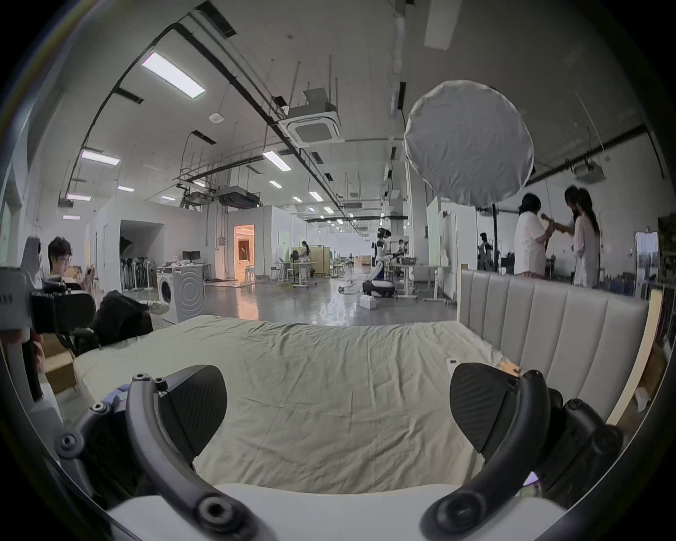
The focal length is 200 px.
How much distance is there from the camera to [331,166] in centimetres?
777.3

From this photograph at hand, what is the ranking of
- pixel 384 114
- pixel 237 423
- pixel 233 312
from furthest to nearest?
1. pixel 384 114
2. pixel 233 312
3. pixel 237 423

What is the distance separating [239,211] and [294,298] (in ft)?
17.52

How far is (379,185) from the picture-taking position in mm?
7974

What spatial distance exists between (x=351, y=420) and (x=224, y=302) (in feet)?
14.78

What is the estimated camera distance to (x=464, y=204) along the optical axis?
1157 mm

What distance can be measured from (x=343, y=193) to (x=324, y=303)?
236.94 inches

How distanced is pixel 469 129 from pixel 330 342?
1.41 metres

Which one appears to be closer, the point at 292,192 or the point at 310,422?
the point at 310,422

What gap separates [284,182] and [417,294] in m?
7.07

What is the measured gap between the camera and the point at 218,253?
7.10 meters

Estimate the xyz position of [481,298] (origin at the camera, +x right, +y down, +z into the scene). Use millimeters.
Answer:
(737, 142, 853)

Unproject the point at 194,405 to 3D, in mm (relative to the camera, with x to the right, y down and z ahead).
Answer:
(-60, 56, 56)

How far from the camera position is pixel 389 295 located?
14.026 feet

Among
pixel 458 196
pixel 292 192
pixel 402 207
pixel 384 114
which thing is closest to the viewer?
pixel 458 196

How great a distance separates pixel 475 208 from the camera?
2245mm

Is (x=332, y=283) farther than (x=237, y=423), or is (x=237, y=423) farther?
(x=332, y=283)

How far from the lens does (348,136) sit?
5.87m

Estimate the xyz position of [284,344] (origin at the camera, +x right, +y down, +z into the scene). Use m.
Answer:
(-0.269, 0.371, 0.938)

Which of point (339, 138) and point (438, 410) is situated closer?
point (438, 410)

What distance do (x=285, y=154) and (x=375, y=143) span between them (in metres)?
3.48

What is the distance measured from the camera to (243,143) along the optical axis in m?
5.62

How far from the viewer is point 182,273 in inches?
89.60
